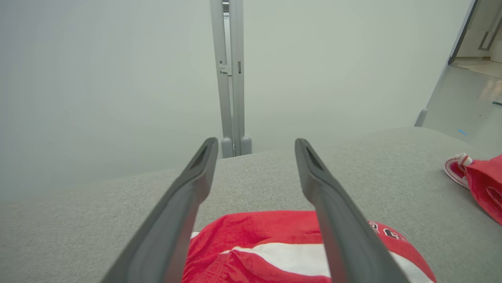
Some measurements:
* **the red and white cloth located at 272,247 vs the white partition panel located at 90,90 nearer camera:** the red and white cloth
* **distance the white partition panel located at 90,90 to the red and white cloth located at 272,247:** 60 cm
